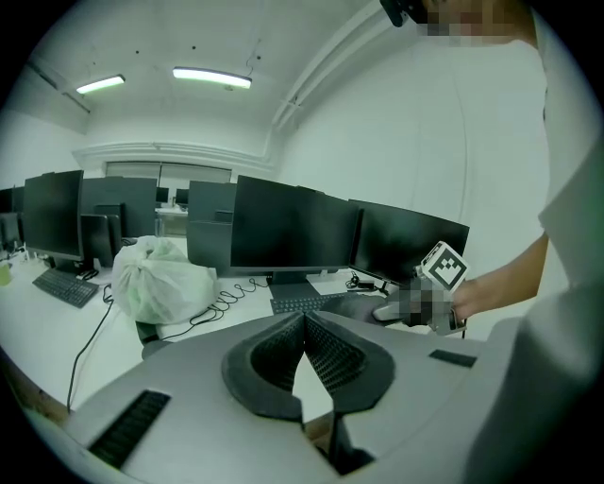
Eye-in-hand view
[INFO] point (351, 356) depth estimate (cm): 6
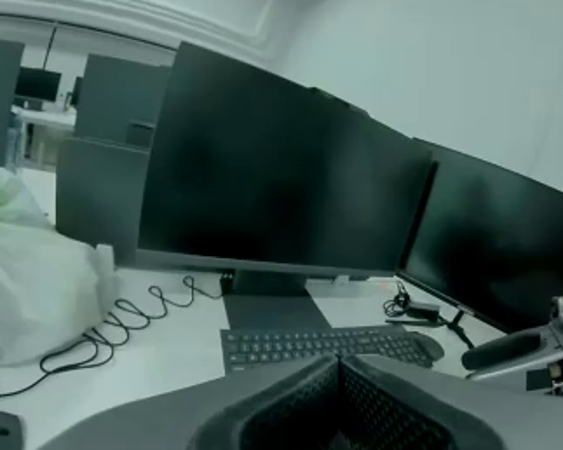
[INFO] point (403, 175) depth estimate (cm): 51
